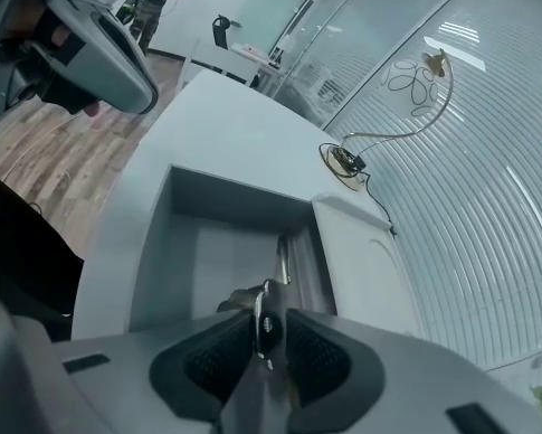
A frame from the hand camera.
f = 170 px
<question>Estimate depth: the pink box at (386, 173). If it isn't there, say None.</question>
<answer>None</answer>
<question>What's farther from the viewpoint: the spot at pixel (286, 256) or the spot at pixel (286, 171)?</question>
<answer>The spot at pixel (286, 171)</answer>
